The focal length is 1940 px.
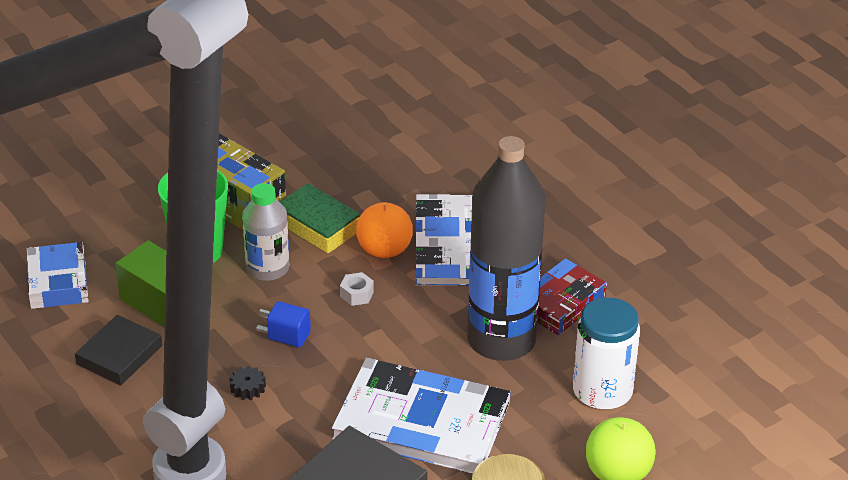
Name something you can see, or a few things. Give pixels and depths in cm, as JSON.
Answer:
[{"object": "jar", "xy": [606, 353], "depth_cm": 230.8}]

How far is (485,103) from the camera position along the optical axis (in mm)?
2846

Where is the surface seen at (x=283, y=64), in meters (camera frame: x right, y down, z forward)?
(-0.211, -0.263, 2.914)

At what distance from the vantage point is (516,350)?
7.982ft

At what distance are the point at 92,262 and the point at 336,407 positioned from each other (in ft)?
1.39

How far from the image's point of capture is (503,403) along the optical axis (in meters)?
2.36

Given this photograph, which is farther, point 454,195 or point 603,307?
point 454,195

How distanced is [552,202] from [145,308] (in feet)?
1.91

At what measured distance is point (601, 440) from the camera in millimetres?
2247

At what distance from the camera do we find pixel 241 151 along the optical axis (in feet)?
8.64

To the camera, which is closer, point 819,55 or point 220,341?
point 220,341

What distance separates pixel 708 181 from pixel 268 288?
643 millimetres

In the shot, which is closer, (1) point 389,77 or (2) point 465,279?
(2) point 465,279

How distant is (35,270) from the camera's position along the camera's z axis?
8.260 ft

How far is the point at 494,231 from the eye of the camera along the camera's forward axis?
230.5 cm

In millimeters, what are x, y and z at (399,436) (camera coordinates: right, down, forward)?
(-29, 234, 2313)

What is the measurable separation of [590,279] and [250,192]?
46.2cm

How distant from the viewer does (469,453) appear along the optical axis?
2293 mm
